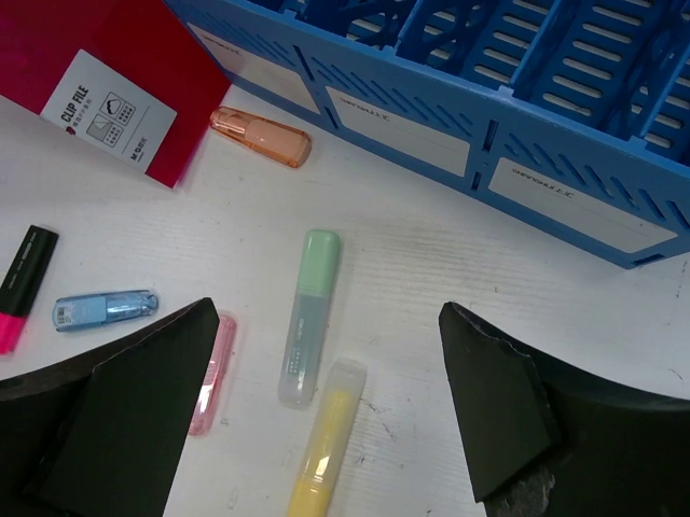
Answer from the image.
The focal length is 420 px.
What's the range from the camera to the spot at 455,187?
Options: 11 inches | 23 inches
11 inches
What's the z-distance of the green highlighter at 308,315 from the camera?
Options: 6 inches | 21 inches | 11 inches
11 inches
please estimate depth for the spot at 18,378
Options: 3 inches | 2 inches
3 inches
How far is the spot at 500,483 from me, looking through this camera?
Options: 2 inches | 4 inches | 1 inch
4 inches
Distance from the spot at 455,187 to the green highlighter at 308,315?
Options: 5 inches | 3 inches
5 inches
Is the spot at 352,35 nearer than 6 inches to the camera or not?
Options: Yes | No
No
